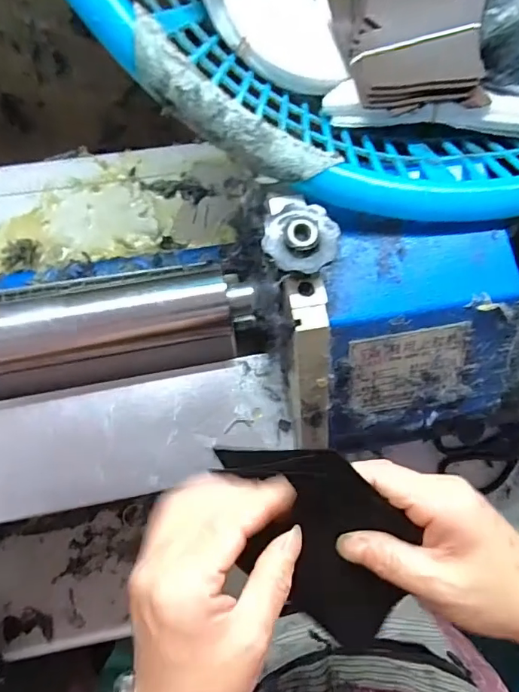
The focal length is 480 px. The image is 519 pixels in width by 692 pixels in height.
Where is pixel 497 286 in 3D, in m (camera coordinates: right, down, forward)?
(0.151, -0.036, 0.305)

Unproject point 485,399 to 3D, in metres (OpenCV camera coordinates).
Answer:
(0.164, 0.040, 0.344)

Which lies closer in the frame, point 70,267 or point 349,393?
point 349,393

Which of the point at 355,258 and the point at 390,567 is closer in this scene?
the point at 390,567

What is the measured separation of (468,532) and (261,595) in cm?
10.0

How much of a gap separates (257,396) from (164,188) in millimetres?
311

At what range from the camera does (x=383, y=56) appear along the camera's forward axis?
33.1 centimetres

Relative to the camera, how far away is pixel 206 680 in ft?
0.628

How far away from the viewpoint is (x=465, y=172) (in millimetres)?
328

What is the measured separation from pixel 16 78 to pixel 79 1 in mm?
538

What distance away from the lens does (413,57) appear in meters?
0.331

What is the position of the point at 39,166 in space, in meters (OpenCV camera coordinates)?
(-0.247, -0.199, 0.552)

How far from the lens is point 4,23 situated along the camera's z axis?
0.615 metres

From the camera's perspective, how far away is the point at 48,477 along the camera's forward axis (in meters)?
0.333

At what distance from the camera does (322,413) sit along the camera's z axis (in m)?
0.312

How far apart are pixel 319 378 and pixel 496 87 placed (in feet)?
0.760

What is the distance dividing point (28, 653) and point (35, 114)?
73.1 cm

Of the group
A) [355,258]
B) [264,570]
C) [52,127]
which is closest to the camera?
[264,570]

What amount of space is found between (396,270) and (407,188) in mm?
48

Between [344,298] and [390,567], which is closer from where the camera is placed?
[390,567]

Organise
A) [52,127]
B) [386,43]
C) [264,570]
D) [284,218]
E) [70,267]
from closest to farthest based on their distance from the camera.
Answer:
[264,570] → [284,218] → [386,43] → [70,267] → [52,127]

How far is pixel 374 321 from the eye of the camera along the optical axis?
297mm

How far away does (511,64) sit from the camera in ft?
1.051
